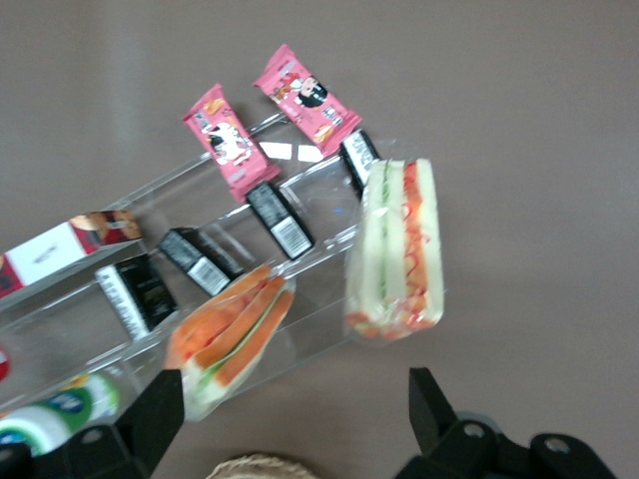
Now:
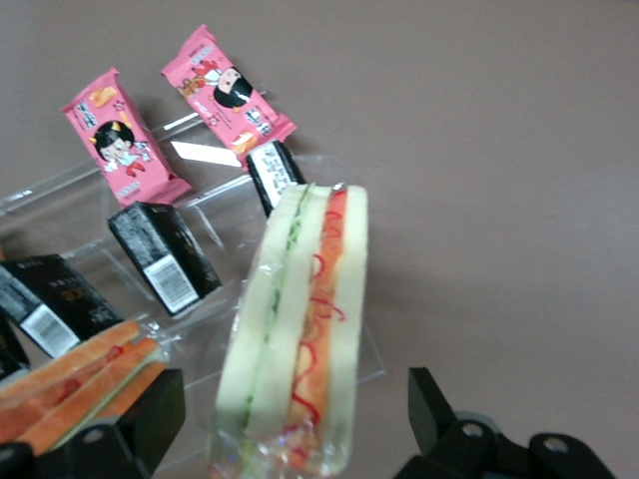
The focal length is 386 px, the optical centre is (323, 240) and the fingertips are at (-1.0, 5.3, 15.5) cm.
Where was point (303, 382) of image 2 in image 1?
[411, 274]
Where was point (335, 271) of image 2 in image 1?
[419, 213]
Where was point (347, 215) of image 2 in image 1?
[420, 178]
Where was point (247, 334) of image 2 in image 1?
[372, 251]
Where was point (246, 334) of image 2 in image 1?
[372, 251]
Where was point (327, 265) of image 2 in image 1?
[413, 210]
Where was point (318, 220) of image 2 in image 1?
[400, 183]
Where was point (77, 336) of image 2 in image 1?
[228, 278]
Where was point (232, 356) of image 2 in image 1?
[366, 262]
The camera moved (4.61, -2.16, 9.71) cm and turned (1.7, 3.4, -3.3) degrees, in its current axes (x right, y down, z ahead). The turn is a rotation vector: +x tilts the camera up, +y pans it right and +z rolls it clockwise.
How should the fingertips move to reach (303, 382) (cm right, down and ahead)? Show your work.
Match in image 1: (411, 274)
Lens distortion: small
Corrected for the turn = (411, 274) rotated by (-1.7, -3.4, 3.3) degrees = (385, 289)
Parallax in y = 289 - 382 = -93 px
Pixels from centre = 289 - 240 = 49 px
Depth = (focal length * move down - pixels from centre * move ahead) / parallax = (386 * (-2.16) - 49 * 9.71) / (-93) = (-833.76 - 475.79) / (-93) = -1309.55 / (-93) = 14.1 cm
Right of the camera = (x - centre x) * depth / focal length = (303 - 323) * 14.1 / 386 = -0.7 cm
Down from the camera = (y - centre y) * depth / focal length = (382 - 240) * 14.1 / 386 = 5.2 cm
From the fingertips = (right, down, depth) - fingertips = (-0.7, 5.2, 14.1) - (-1.0, 5.3, 15.5) = (0.3, -0.1, -1.4) cm
Between the fingers? yes
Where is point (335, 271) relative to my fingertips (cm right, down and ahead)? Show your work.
Match in image 1: (419, 213)
Lens distortion: small
Corrected for the turn = (419, 213) rotated by (-1.7, -3.4, 3.3) degrees = (396, 230)
Parallax in x = 396 - 335 = 61 px
Pixels from centre = 396 - 323 = 73 px
Depth = (focal length * move right - pixels from centre * move ahead) / parallax = (386 * 4.61 - 73 * 9.71) / 61 = (1779.46 - 708.83) / 61 = 1070.63 / 61 = 17.6 cm
Right of the camera = (x - centre x) * depth / focal length = (335 - 323) * 17.6 / 386 = 0.5 cm
Down from the camera = (y - centre y) * depth / focal length = (271 - 240) * 17.6 / 386 = 1.4 cm
From the fingertips = (right, down, depth) - fingertips = (0.5, 1.4, 17.6) - (-1.0, 5.3, 15.5) = (1.5, -3.9, 2.1) cm
Between the fingers? no
